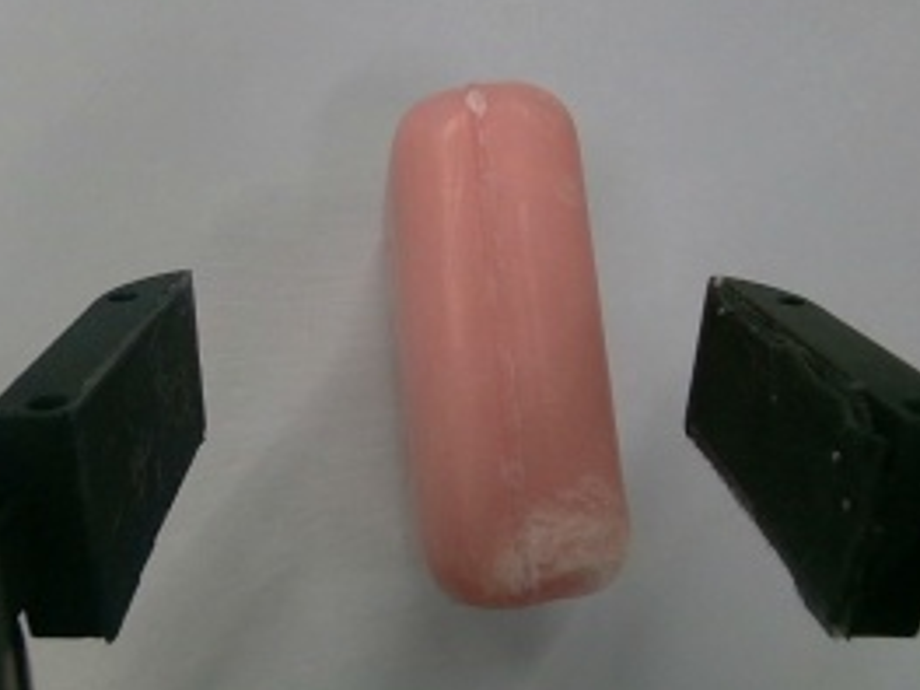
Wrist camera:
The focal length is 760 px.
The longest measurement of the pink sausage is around 7.8cm.
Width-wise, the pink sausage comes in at 3.1cm.
